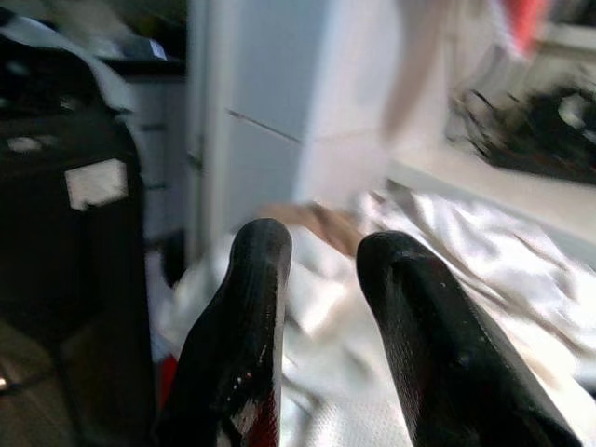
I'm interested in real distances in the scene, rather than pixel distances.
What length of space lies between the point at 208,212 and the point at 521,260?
38.1 centimetres

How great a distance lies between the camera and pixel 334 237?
284 millimetres

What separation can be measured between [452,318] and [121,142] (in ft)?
1.55

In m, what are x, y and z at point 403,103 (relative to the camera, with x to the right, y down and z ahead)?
(0.143, -0.151, 0.504)

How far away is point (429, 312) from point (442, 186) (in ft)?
1.73

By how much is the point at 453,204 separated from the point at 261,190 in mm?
219

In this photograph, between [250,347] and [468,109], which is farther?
[468,109]

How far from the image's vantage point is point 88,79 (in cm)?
45.7

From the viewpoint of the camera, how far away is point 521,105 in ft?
2.46

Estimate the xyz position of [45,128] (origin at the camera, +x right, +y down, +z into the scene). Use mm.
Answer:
(-257, -91, 391)

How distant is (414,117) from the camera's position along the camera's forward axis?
1.809 feet

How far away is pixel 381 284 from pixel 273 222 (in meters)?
0.03

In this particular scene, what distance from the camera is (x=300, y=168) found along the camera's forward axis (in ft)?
1.36

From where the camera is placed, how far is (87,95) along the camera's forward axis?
1.475 feet

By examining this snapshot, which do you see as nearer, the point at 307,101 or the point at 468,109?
the point at 307,101

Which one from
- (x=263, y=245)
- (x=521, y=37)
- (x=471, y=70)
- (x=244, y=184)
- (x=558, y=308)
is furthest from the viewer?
(x=471, y=70)

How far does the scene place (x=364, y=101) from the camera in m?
0.43

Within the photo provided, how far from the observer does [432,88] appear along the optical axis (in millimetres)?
549

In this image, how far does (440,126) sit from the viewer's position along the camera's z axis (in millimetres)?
644

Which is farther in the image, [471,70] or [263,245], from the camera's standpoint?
[471,70]

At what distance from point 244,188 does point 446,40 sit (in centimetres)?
34.0

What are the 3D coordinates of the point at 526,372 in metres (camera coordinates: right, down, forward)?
(0.037, 0.025, 0.060)

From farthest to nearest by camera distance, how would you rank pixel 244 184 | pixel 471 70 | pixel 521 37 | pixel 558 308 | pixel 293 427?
pixel 471 70, pixel 244 184, pixel 521 37, pixel 558 308, pixel 293 427
